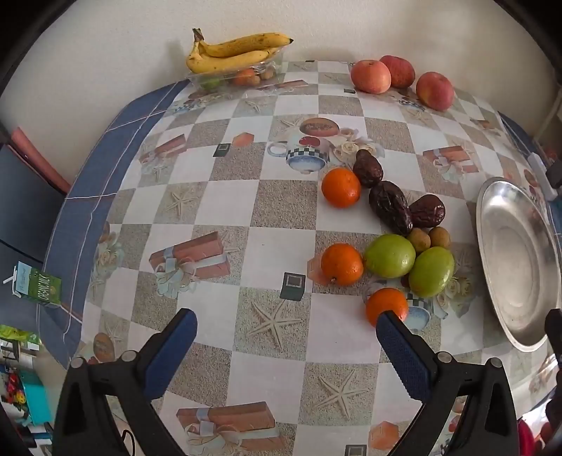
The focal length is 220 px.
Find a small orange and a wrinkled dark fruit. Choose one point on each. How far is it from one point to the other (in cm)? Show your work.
Small orange: pixel (340, 184), depth ≈ 18.9 cm
Wrinkled dark fruit: pixel (387, 200), depth ≈ 17.8 cm
Difference in the image plane ≈ 4.5 cm
Depth difference = 18.9 − 17.8 = 1.1 cm
Distance = √(difference in the image plane² + depth difference²) = √(4.5² + 1.1²) = 4.6 cm
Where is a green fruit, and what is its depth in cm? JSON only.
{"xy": [391, 255], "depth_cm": 15.7}
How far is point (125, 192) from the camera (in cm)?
26.5
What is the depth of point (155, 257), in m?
0.216
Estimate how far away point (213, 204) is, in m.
0.233
